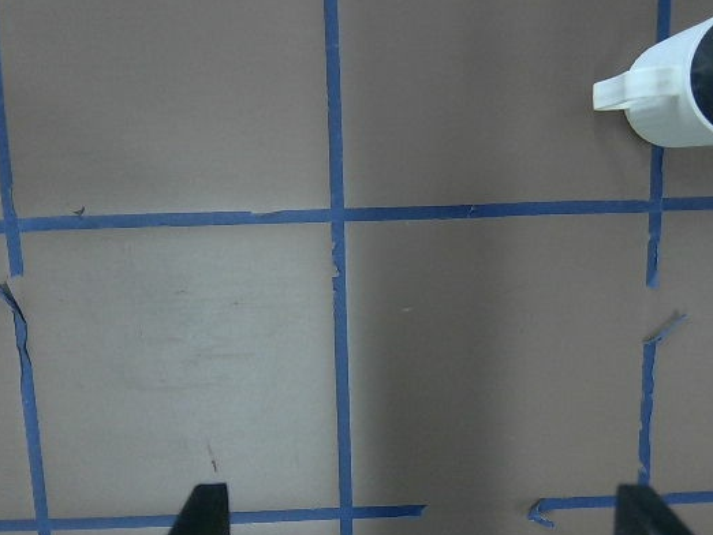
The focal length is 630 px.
<question>Camera distance of point (167, 10)? Say it as you would aloud.</question>
<answer>forty-five centimetres</answer>
<question>What's the depth of point (512, 497) in this frame? Say it as you would aloud.</question>
<answer>fifty-one centimetres</answer>
<question>From the camera, how far is point (171, 3)? Say it as you would aloud.</question>
<answer>forty-five centimetres</answer>
<question>Where along the depth axis is point (603, 348), counting from the camera? Say it as you would aloud.</question>
<answer>forty-nine centimetres</answer>
<question>Is point (286, 303) less than 22 centimetres out from the lens?</question>
<answer>no</answer>
<question>What's the length of the vector from point (153, 476) to point (512, 497)? Say it as you would aloud.</question>
<answer>twenty-nine centimetres</answer>
